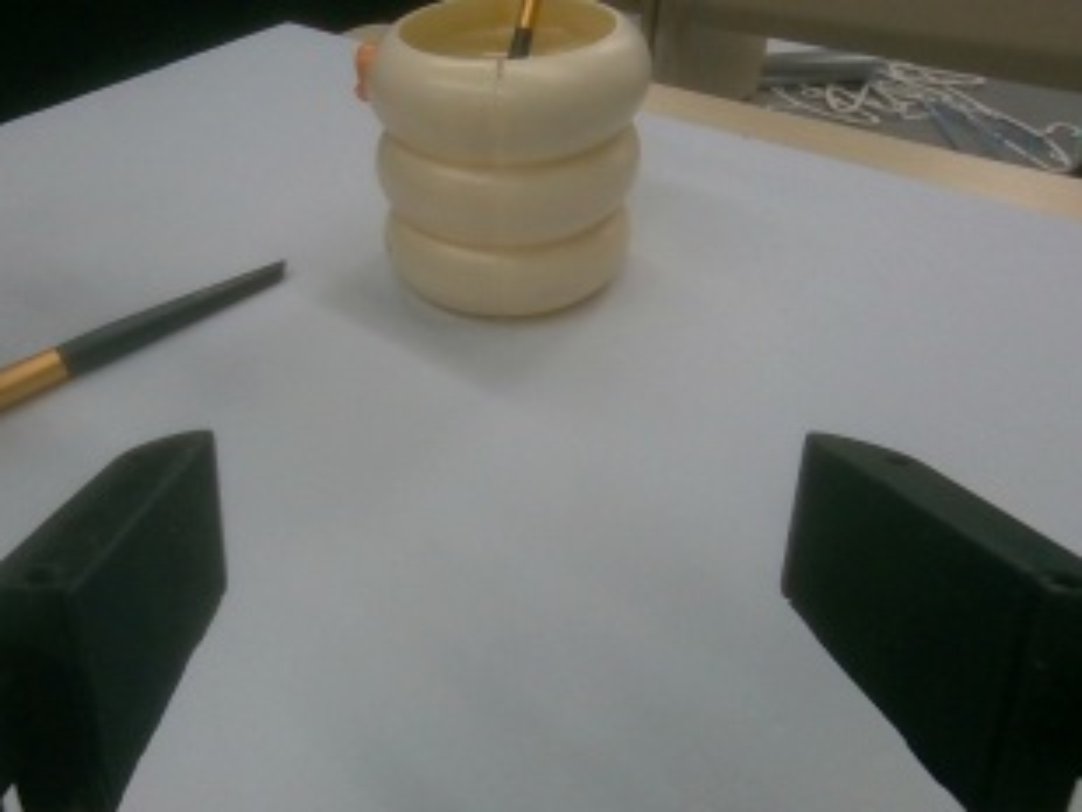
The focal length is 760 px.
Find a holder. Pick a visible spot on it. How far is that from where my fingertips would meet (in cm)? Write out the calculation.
Where the fingertips would meet: at (493, 464), depth ≈ 11.2 cm
Holder: at (512, 159), depth ≈ 25.6 cm
Forward = object depth - fingertip depth = 25.6 - 11.2 = 14.4 cm
Right of the fingertips ≈ 1.8 cm
Down from the fingertips ≈ -9.4 cm
Total distance = √(forward² + right² + down²) = √(14.4² + 1.8² + (-9.4)²) = 17.3 cm
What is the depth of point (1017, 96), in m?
1.983
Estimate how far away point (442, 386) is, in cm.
28.1
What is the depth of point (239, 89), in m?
0.512
